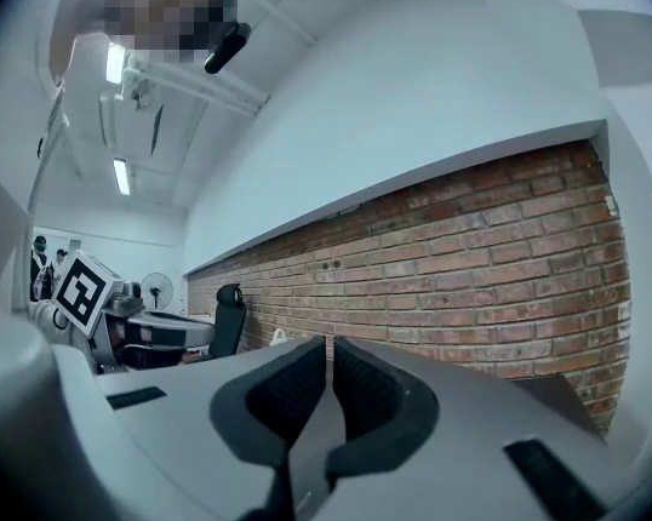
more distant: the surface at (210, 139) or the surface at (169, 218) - The surface at (169, 218)
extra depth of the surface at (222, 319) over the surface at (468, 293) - 0.82 m
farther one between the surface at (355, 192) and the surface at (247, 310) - The surface at (247, 310)
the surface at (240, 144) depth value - 1.61 m
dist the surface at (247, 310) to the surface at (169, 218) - 3.82 m
